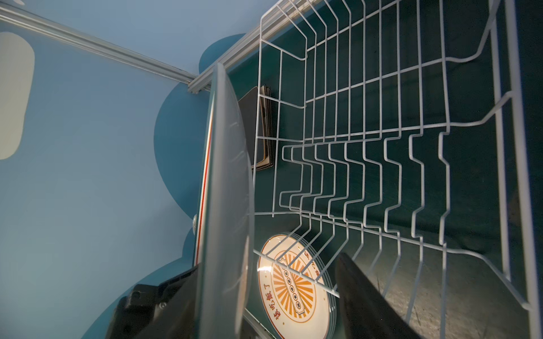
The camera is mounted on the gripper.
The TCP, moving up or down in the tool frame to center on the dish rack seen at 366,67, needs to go 2.5 inches up.
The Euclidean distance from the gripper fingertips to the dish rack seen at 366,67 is 13.7 inches.
